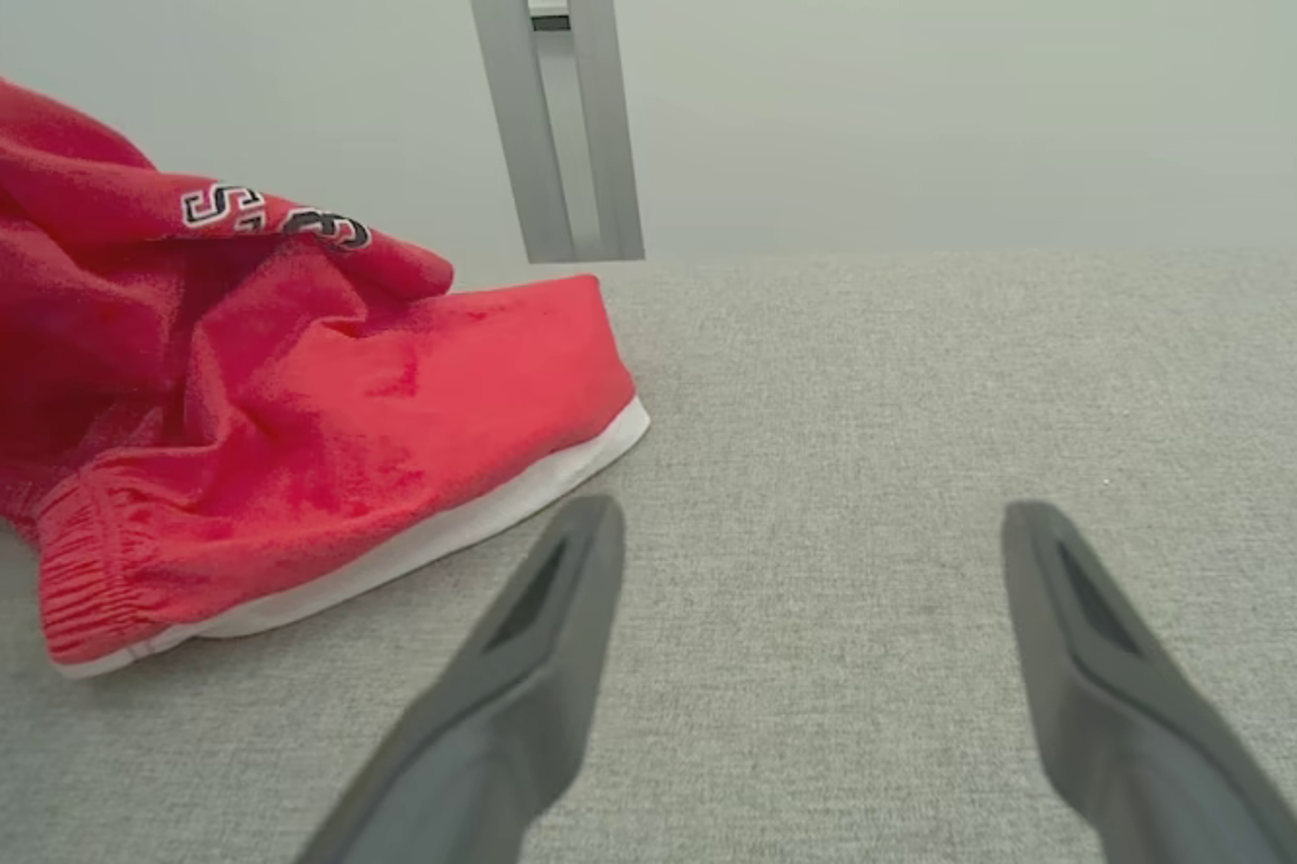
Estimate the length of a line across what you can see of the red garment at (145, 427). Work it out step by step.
Real size ≈ 12.6 cm
Endpoints: (63, 668), (228, 185)
Size in pixels = √((228 - 63)² + (668 - 185)²) = 510 px
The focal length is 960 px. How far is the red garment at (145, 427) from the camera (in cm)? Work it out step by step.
Depth = focal length × real size / size in pixels = 960 × 12.6 / 510 = 23.7 cm
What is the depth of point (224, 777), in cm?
21.0
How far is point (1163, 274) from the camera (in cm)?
42.2
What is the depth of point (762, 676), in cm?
22.9
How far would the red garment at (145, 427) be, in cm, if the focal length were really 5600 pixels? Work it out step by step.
Depth = focal length × real size / size in pixels = 5600 × 12.6 / 510 = 138.4 cm
